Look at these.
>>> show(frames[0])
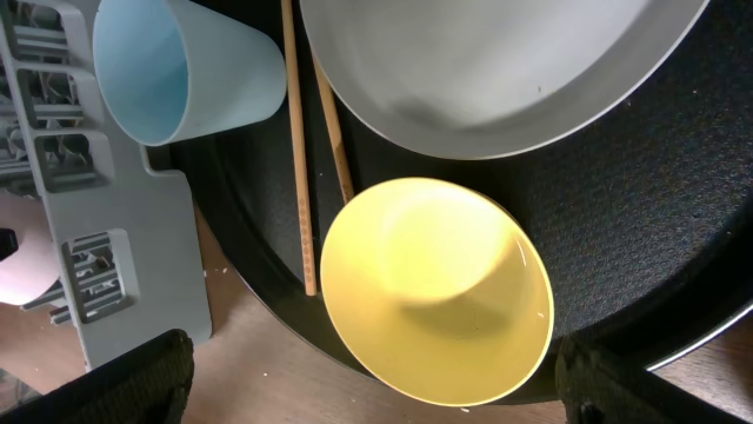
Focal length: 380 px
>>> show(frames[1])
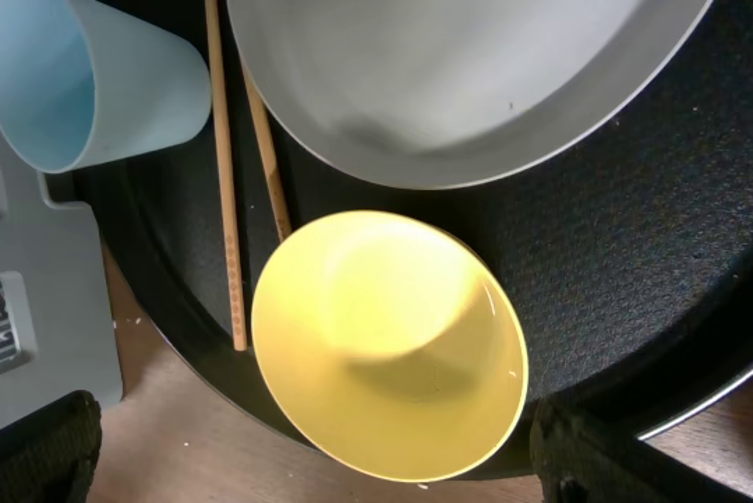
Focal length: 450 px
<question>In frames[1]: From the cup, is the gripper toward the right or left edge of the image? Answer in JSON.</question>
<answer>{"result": "right"}</answer>
